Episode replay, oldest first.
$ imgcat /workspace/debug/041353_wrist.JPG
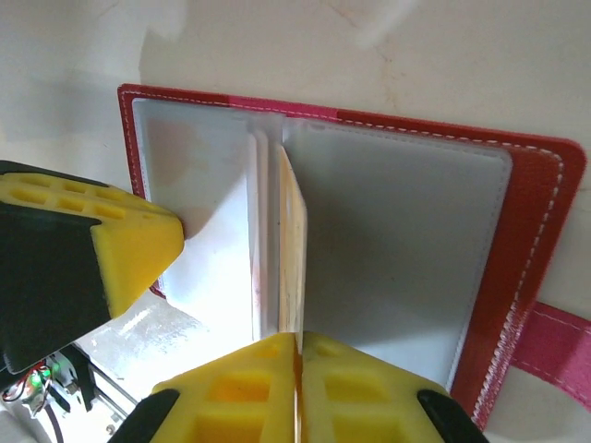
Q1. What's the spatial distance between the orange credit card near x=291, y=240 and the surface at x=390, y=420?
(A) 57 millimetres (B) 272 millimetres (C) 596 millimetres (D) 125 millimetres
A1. (A) 57 millimetres

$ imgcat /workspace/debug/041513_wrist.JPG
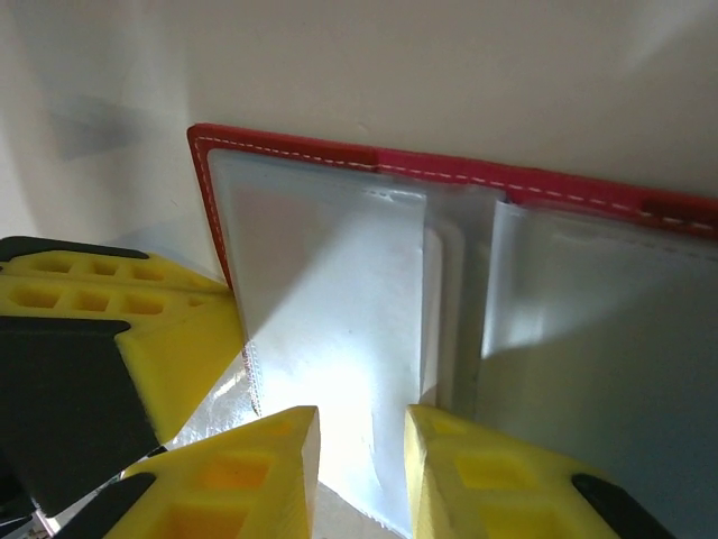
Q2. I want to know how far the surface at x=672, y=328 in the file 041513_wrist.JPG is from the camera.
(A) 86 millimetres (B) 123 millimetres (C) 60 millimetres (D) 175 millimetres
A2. (C) 60 millimetres

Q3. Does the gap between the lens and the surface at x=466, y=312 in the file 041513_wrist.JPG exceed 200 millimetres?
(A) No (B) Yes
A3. (A) No

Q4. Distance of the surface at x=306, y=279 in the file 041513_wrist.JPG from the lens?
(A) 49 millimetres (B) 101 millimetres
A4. (B) 101 millimetres

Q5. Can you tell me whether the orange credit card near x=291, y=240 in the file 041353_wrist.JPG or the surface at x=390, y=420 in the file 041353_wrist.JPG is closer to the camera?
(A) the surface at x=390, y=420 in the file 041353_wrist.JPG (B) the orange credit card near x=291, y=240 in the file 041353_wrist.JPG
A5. (A) the surface at x=390, y=420 in the file 041353_wrist.JPG

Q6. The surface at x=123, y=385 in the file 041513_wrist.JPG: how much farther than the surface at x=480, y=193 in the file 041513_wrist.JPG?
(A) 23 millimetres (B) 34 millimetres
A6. (B) 34 millimetres

